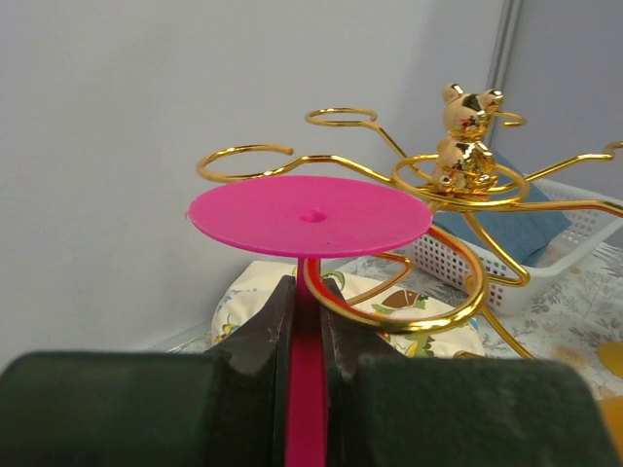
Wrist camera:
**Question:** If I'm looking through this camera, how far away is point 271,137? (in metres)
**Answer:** Approximately 0.500 metres

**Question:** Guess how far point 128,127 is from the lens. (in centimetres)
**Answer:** Approximately 38.0 centimetres

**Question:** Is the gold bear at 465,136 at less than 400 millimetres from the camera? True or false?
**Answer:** True

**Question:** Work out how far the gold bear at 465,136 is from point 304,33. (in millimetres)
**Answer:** Approximately 374 millimetres

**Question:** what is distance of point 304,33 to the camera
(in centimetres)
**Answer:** Approximately 47.3 centimetres

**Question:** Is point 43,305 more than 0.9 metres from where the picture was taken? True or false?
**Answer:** False

